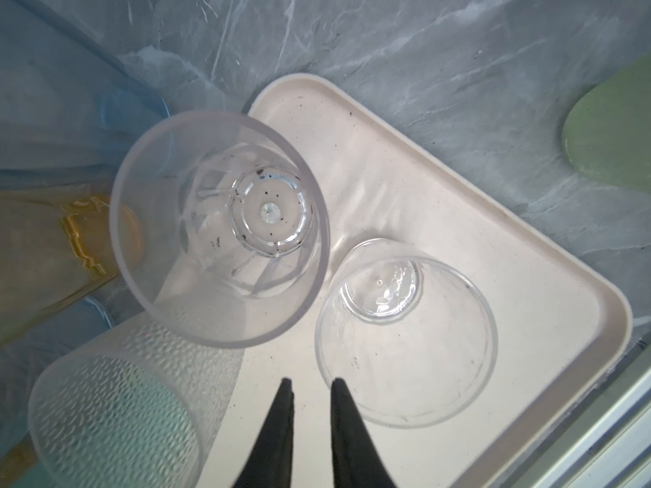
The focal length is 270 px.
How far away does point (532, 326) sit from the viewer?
0.191 meters

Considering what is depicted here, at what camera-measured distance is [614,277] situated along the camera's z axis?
184 millimetres

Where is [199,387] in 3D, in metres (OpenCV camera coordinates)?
(-0.052, 0.056, 0.112)

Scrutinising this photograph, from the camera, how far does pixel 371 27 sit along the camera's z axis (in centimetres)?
16.2

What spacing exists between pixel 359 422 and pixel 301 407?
165 millimetres

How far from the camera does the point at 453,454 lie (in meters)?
0.216

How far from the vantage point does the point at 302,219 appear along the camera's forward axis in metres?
0.185

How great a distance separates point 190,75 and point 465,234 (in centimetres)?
20.4

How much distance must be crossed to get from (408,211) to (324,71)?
0.098 meters

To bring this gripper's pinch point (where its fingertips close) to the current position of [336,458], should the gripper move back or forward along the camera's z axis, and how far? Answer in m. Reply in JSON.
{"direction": "back", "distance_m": 0.023}

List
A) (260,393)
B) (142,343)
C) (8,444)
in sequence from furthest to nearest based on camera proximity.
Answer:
(260,393), (8,444), (142,343)

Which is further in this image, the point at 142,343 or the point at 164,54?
the point at 164,54

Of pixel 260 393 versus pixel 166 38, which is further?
pixel 260 393

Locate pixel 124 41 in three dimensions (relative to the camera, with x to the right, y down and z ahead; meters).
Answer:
(-0.133, -0.125, 0.172)

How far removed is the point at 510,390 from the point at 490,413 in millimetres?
22

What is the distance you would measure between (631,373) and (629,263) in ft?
0.260

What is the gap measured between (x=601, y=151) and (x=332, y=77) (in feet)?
0.478

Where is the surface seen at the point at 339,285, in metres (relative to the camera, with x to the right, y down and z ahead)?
(0.009, 0.026, 0.184)

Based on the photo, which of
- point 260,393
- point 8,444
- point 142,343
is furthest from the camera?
point 260,393

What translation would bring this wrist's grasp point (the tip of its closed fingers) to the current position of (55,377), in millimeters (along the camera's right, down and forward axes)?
(-105, 2, 13)

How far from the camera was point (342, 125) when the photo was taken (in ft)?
0.562

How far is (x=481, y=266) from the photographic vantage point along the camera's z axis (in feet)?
0.605

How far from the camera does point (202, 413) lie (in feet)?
0.360

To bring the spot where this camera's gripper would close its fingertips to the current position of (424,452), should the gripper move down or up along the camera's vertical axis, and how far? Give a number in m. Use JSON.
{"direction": "down", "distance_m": 0.101}

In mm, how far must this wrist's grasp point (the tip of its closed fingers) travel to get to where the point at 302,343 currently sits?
113

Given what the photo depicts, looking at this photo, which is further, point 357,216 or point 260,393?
point 260,393

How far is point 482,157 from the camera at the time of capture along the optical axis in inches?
6.84
